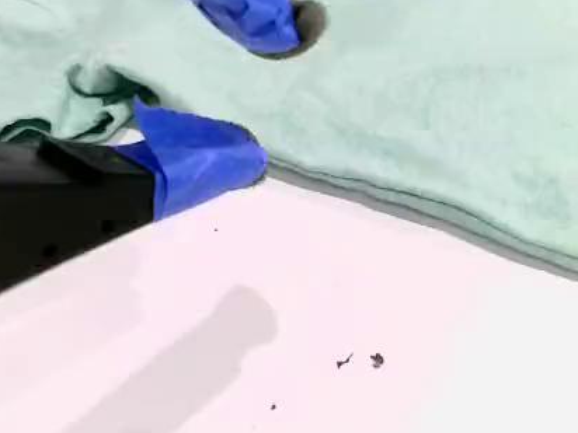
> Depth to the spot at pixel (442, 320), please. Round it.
14 centimeters
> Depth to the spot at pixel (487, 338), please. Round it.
14 centimeters
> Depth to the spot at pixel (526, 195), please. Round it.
15 centimeters
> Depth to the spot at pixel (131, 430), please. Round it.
13 centimeters
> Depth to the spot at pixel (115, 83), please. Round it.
21 centimeters
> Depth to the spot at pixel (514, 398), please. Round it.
13 centimeters
